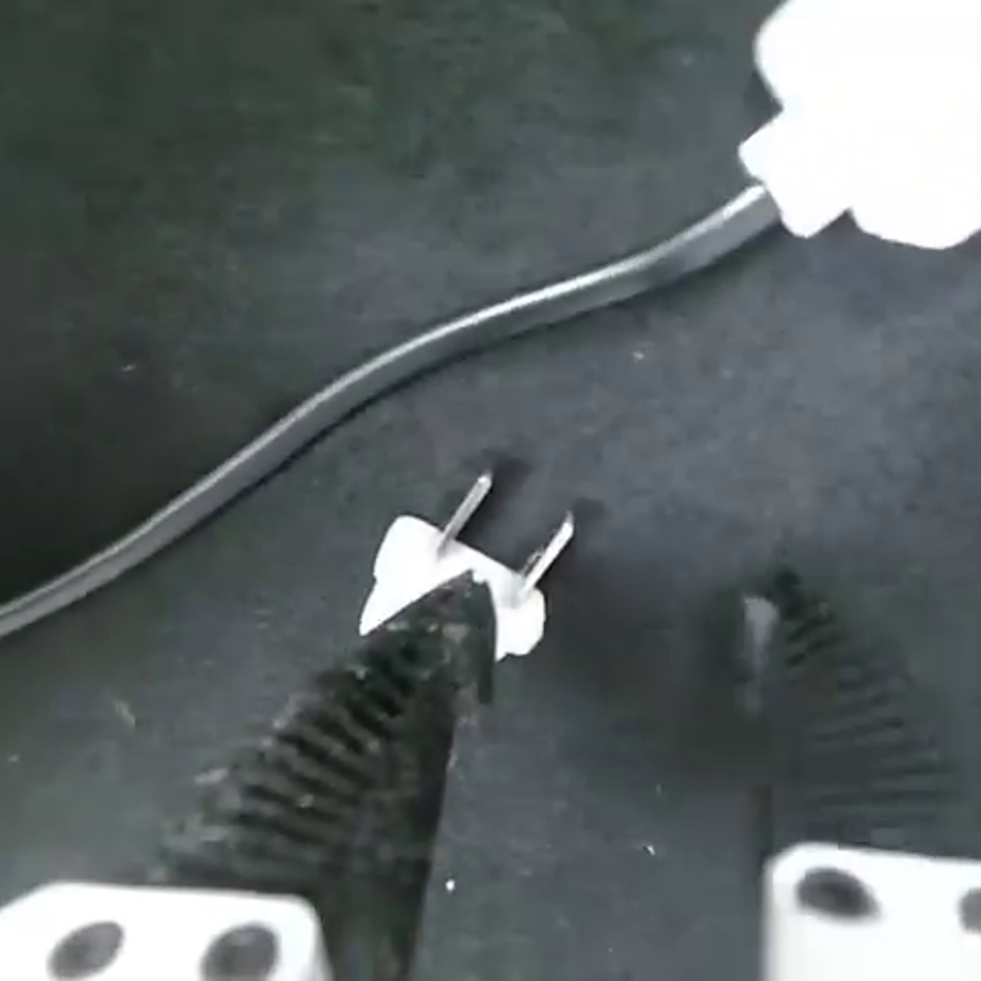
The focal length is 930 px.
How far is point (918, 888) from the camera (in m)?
0.077
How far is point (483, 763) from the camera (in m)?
0.143
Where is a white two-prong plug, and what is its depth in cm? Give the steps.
Location: (419, 556)
Edge pixels: (384, 540), (536, 586)
Size in pixels = √((536 − 384)² + (586 − 540)²) = 159 px
Real size ≈ 2.2 cm
Depth = focal length × real size / size in pixels = 930 × 2.2 / 159 = 12.9 cm
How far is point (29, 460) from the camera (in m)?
0.125
